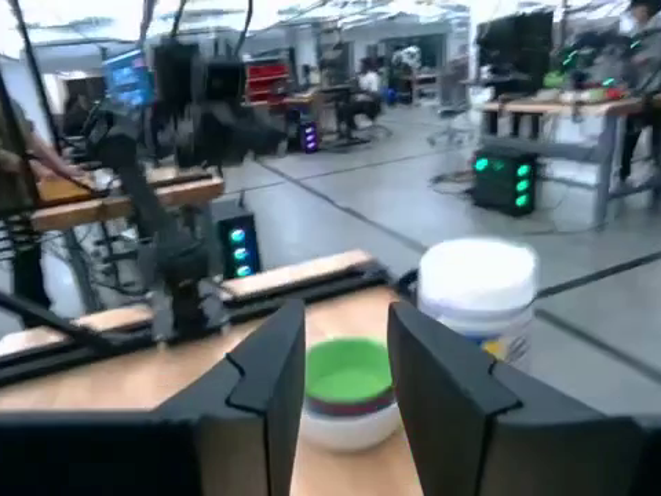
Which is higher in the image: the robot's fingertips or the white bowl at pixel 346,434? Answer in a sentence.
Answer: In the image, the robot's fingertips appear higher than the white bowl at pixel 346,434.
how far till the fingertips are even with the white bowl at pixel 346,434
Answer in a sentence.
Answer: Only counting the approach direction, the white bowl at pixel 346,434 is forward of the fingertip plane by 11.0 inches.
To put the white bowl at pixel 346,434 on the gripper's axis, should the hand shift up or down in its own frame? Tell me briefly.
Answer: Go down.
